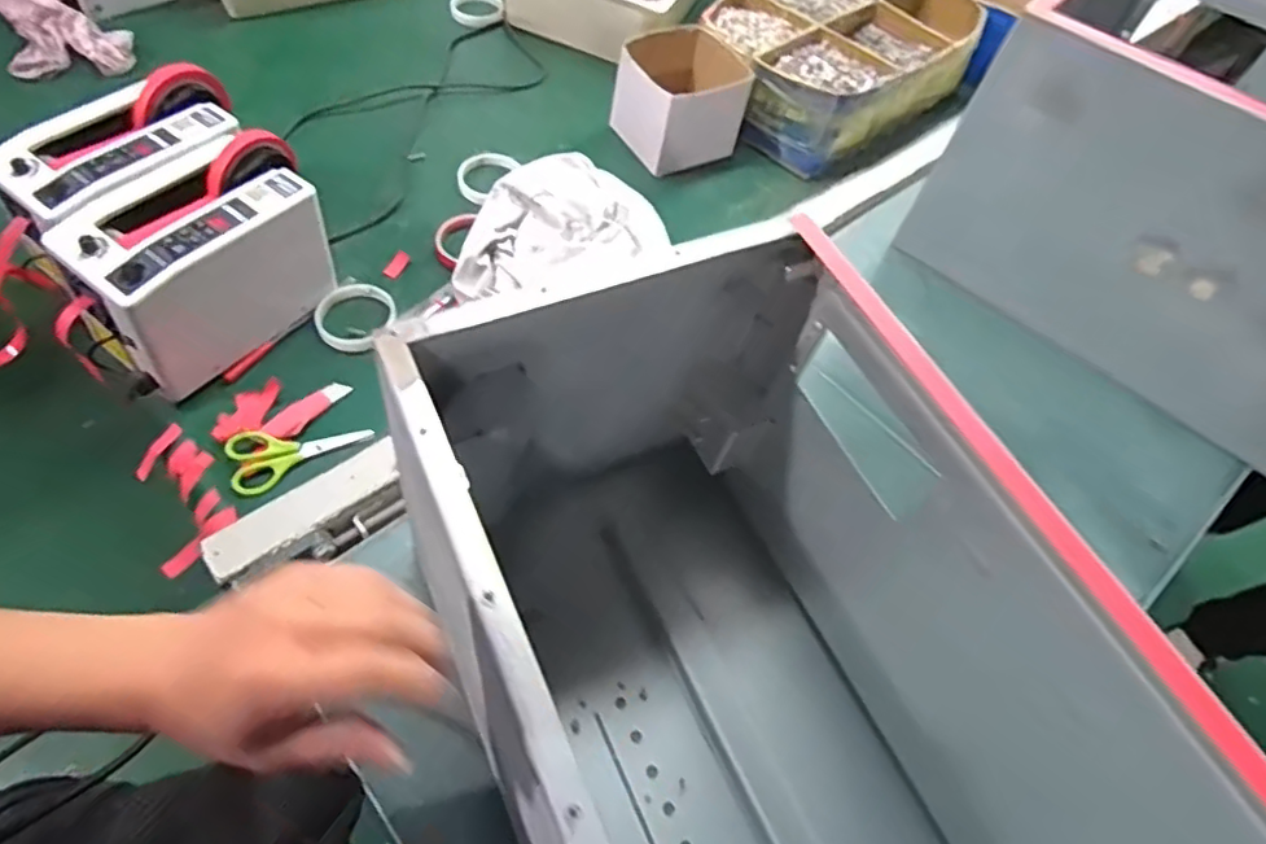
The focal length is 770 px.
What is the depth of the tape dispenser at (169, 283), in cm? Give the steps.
Edge pixels: (85, 331), (314, 187)
True size parallel to the image plane ~ 26.7 cm
Size in pixels = sqrt((314 - 85)**2 + (331 - 187)**2) = 271 px
Distance from the camera = focal length * true size / size in pixels = 770 * 26.7 / 271 = 75.9 cm
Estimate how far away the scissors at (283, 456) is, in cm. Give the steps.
Edge pixels: (226, 441), (371, 440)
True size parallel to the image plane ~ 13.7 cm
Size in pixels = sqrt((371 - 226)**2 + (441 - 440)**2) = 145 px
Distance from the camera = focal length * true size / size in pixels = 770 * 13.7 / 145 = 72.8 cm
